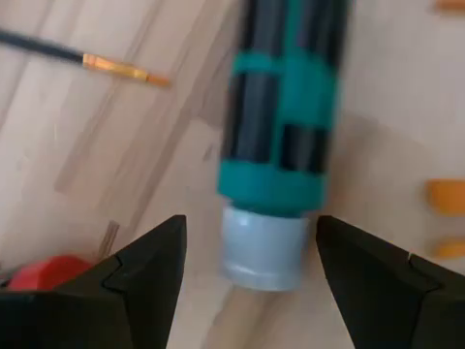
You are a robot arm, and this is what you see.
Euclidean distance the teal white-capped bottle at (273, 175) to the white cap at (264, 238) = 1.9 cm.
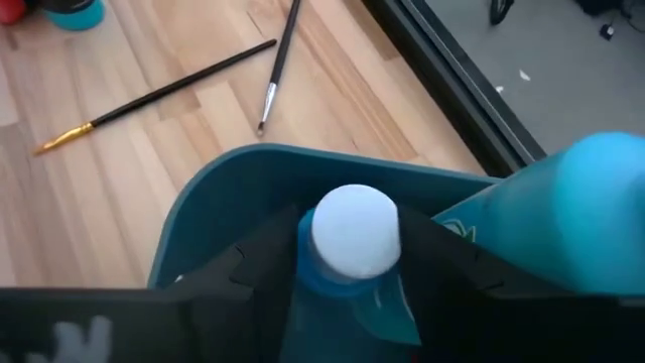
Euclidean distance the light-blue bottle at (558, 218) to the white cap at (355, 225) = 4.6 cm.
